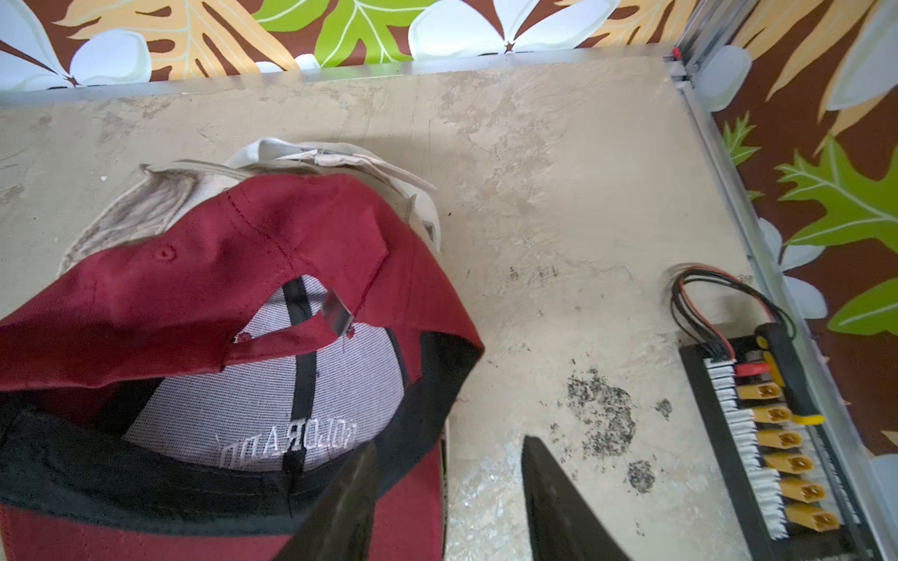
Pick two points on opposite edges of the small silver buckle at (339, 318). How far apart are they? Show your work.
True size ≈ 2.0 cm
Opposite edges: (324, 300), (349, 330)
Apparent size = √((349 - 324)² + (330 - 300)²) = 39 px
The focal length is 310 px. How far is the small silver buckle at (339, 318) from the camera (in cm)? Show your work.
Depth = focal length × true size / apparent size = 310 × 2.0 / 39 = 15.9 cm
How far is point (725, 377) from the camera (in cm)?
22.4
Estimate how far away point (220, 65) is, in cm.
36.0
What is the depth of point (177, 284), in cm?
15.3
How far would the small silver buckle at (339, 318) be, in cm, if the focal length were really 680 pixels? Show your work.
Depth = focal length × true size / apparent size = 680 × 2.0 / 39 = 34.9 cm
